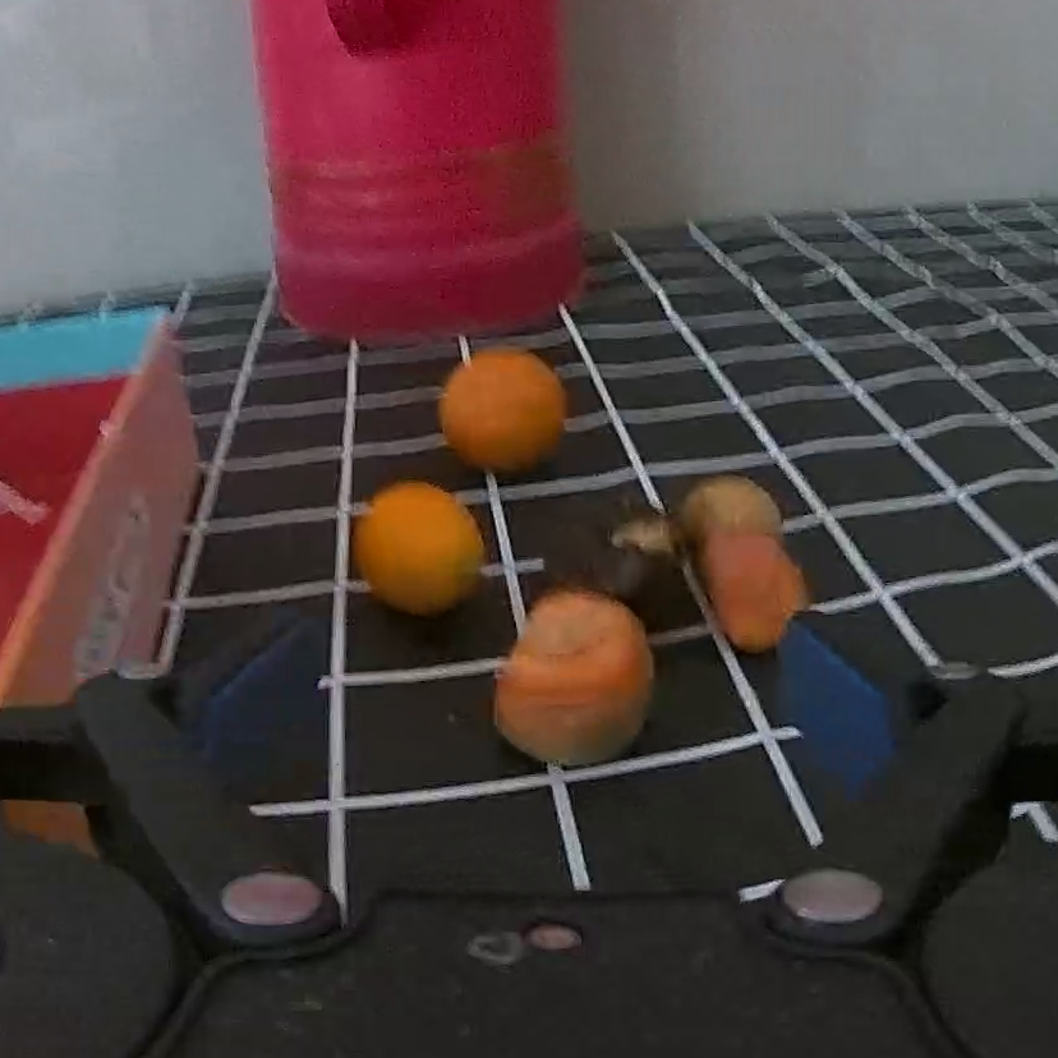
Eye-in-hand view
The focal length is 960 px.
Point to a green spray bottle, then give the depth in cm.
I can't see the green spray bottle here.

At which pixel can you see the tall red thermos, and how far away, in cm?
(413, 44), 35.5 centimetres

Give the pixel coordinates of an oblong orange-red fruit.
(744, 576)

